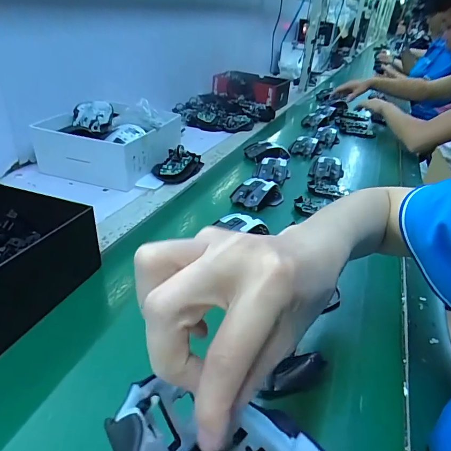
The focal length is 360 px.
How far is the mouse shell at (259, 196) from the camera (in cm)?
67.8
